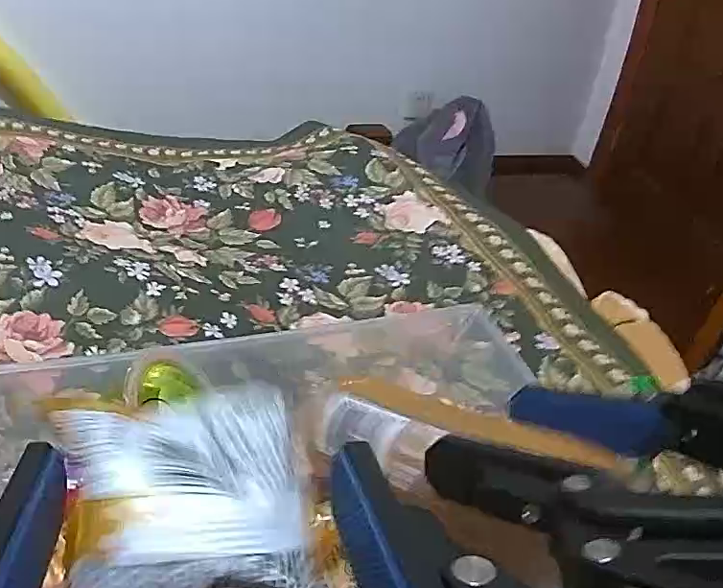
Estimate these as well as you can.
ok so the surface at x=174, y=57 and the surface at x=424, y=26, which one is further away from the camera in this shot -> surface at x=424, y=26
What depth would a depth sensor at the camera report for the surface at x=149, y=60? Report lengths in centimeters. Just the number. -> 121.6
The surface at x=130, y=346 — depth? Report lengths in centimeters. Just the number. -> 31.7
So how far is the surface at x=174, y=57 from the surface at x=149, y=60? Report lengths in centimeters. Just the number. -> 6.0
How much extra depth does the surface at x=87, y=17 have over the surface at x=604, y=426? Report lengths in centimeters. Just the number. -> 90.5
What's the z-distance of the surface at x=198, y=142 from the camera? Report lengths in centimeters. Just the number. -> 60.2
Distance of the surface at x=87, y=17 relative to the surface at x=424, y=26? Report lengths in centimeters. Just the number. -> 90.8
